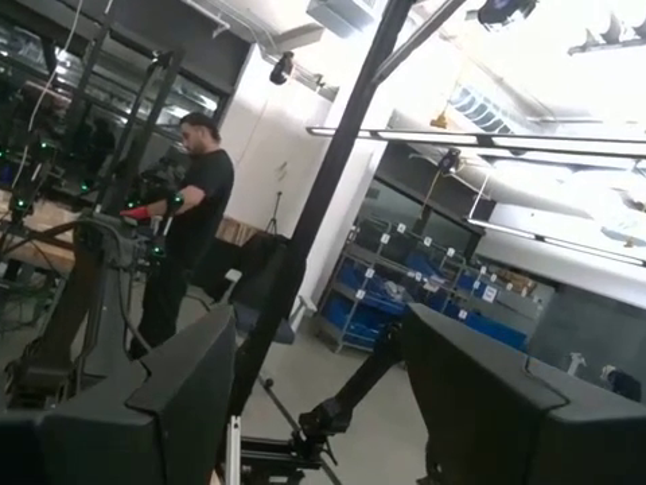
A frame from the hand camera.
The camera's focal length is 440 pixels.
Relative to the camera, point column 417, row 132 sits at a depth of 3.29 meters.
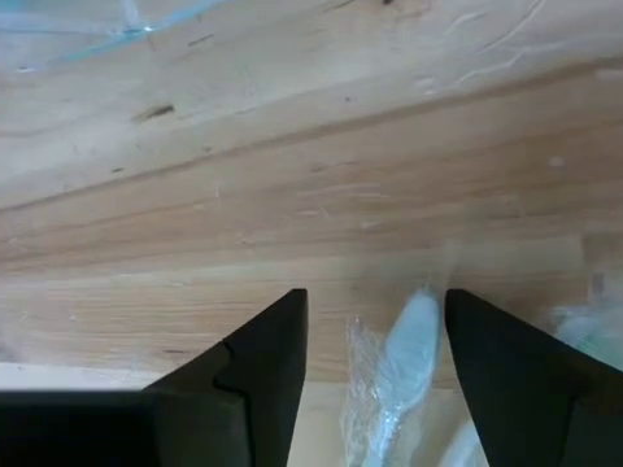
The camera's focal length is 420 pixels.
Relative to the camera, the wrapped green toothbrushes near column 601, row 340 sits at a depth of 0.09 meters.
